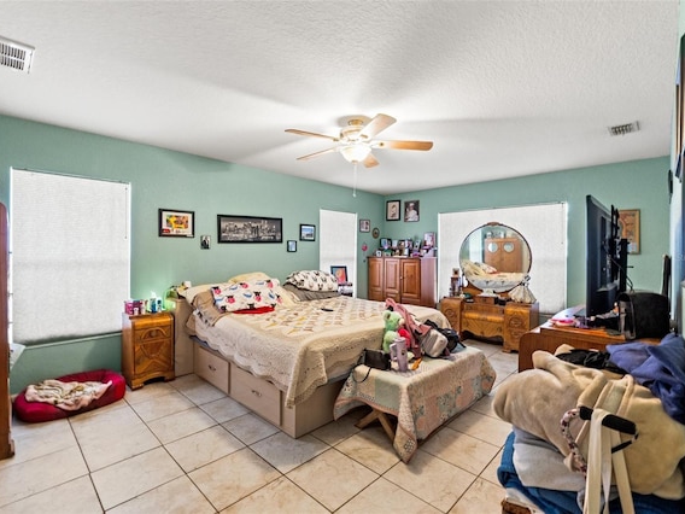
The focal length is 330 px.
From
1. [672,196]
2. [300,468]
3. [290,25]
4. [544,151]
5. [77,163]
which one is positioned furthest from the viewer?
[544,151]

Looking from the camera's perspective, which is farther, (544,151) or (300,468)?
(544,151)

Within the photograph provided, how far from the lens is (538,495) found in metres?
0.99

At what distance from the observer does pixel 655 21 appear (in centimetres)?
166

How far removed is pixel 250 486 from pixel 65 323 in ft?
8.27

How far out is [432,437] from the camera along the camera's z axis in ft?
8.20

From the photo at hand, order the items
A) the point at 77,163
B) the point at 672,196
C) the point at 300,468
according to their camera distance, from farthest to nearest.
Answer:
the point at 77,163
the point at 672,196
the point at 300,468

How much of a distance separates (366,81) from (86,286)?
127 inches

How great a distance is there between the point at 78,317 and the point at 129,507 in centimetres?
216

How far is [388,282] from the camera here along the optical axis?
599cm

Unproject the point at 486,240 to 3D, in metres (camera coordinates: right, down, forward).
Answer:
(2.23, -0.25, 5.22)

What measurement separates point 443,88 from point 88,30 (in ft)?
6.99

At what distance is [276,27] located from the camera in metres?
1.71

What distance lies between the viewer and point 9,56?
1891 mm

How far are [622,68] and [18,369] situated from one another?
5.13 metres

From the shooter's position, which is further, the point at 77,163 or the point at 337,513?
the point at 77,163

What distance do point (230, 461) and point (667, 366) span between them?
2284mm

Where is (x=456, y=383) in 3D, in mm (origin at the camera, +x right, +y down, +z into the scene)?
(914, 1017, 2701)

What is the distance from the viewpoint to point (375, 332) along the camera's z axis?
2.86 m

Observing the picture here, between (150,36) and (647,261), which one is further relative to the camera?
(647,261)

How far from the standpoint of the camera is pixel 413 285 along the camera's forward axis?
5684mm

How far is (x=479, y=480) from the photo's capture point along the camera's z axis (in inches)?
80.0

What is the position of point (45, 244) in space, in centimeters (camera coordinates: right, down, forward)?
(-276, -12, 299)
